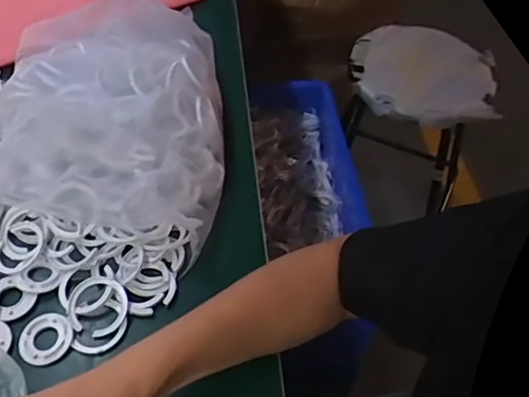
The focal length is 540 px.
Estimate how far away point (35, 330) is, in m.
0.464
